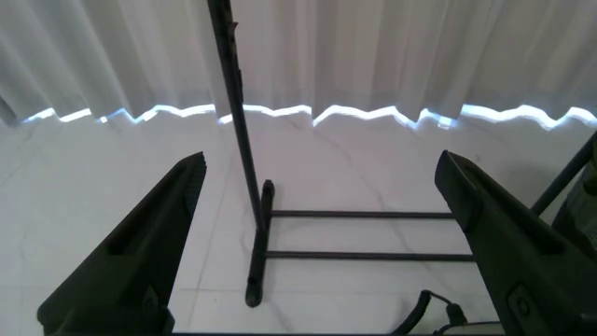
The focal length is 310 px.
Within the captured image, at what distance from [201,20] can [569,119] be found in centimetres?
156.9

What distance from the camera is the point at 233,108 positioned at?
21.26 inches

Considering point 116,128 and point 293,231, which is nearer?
point 293,231

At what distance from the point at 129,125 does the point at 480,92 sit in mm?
1527

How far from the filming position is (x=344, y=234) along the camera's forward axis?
90.2 cm

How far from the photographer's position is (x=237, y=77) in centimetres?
51.2

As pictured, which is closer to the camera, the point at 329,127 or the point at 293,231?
the point at 293,231

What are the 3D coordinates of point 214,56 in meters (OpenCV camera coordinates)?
(-0.312, -0.425, 1.149)

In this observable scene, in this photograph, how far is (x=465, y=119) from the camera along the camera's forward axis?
51.23 inches

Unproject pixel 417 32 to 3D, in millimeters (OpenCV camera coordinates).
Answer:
(445, -496, 1098)

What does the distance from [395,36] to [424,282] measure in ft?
2.840

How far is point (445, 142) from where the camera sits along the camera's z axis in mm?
1198

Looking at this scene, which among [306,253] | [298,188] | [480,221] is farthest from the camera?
[298,188]

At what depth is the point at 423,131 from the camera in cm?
125.7

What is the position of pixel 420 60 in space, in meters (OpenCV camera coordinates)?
(0.475, -0.411, 1.147)

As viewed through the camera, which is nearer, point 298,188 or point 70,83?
point 298,188

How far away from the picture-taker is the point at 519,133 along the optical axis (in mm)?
1225

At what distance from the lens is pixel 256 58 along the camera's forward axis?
1204mm

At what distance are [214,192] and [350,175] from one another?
48.1 cm

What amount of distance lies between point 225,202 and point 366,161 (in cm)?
53.0

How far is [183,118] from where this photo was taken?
4.480 ft

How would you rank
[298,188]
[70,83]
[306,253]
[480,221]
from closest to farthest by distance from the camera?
[480,221] < [306,253] < [298,188] < [70,83]

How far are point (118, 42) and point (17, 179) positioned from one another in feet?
2.072
